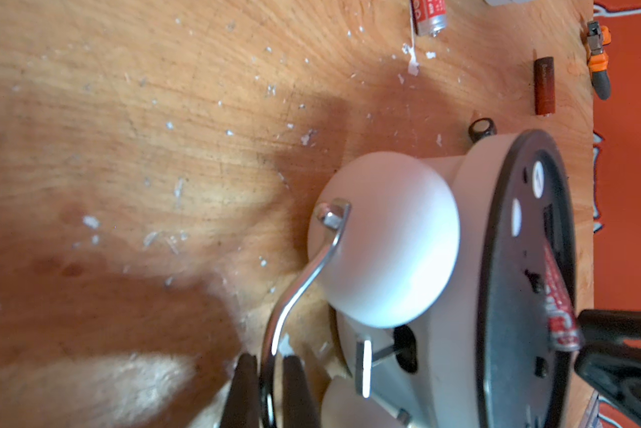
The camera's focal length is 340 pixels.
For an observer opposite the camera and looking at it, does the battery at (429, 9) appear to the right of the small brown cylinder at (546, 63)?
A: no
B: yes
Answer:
B: yes
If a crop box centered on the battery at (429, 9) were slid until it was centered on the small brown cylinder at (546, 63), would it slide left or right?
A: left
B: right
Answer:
B: right
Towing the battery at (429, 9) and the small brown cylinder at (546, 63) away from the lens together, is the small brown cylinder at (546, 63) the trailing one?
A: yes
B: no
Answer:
B: no
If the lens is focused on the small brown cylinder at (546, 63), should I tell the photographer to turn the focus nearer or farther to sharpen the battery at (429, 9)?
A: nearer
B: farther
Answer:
A: nearer
